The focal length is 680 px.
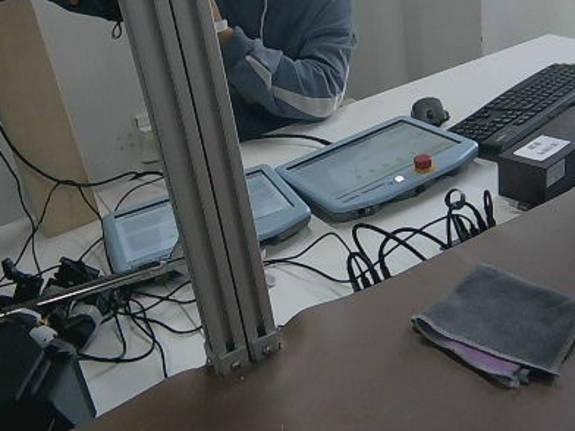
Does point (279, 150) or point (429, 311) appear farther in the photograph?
point (279, 150)

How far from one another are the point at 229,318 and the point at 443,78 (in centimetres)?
107.2

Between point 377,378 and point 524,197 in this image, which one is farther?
point 524,197

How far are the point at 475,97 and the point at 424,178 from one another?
1.366 ft

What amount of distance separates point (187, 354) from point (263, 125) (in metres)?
0.72

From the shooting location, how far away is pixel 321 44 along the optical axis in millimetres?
1400

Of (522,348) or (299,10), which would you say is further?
(299,10)

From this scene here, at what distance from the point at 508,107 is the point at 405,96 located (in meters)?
0.25

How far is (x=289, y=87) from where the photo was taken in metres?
1.36

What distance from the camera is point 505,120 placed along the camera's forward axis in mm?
1228

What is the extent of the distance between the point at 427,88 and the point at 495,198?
0.50m

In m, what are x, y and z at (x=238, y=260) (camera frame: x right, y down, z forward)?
(-0.043, 0.039, 0.599)

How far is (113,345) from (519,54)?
1176 millimetres

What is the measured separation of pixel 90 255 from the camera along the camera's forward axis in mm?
1068

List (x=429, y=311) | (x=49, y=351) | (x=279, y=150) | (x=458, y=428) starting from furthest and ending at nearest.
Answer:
(x=279, y=150), (x=49, y=351), (x=429, y=311), (x=458, y=428)

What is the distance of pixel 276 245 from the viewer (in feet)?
3.34

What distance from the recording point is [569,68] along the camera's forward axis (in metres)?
1.40

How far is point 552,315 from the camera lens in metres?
0.64

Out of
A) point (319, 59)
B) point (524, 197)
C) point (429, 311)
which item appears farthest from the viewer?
point (319, 59)

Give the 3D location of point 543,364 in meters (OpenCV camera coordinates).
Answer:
(0.219, 0.127, 0.593)

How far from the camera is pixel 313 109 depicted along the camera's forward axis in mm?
1386

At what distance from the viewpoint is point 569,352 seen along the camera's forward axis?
61.0cm

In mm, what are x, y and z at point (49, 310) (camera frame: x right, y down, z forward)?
(-305, 120, 885)
